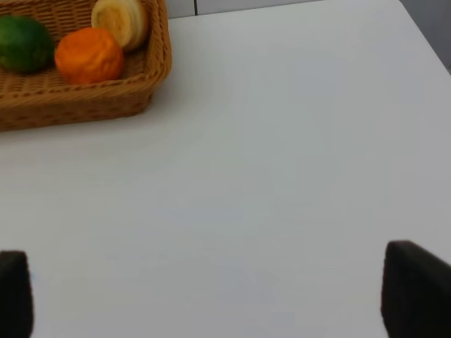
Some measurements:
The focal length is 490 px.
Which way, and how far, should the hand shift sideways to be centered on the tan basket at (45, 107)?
Left by 0.151 m

